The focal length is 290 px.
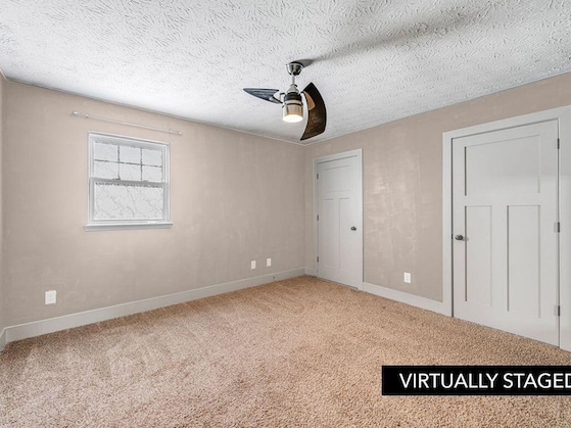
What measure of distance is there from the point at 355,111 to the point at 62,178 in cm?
322

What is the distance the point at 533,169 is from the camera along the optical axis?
8.70ft

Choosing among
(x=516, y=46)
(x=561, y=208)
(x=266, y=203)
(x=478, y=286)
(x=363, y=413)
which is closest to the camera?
(x=363, y=413)

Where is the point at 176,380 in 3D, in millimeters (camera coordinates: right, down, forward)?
(-774, 1174, 2017)

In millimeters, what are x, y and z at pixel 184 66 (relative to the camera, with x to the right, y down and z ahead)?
(-824, -1195, 2288)

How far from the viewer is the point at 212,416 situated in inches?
65.8

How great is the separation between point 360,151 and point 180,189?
8.36ft

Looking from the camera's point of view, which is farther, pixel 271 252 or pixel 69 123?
pixel 271 252

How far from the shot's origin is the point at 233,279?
4.12 m

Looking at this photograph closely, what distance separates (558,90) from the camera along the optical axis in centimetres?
252

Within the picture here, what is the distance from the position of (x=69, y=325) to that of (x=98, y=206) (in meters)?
1.22

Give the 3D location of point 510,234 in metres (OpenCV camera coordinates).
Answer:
(2.17, 0.20, 2.81)

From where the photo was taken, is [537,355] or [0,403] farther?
[537,355]

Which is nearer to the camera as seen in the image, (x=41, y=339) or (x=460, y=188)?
(x=41, y=339)

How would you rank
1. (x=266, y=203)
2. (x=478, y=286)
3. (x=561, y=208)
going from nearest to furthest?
(x=561, y=208), (x=478, y=286), (x=266, y=203)

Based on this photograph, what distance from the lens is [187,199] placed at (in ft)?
12.0

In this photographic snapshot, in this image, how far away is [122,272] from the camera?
3165mm

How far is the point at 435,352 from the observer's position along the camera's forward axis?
241 cm

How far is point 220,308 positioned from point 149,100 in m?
2.47

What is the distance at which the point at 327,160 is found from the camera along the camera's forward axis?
4.66 m

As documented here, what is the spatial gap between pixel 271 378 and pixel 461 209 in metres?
2.59

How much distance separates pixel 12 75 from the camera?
2.41 metres

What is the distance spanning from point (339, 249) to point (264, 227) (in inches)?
48.5
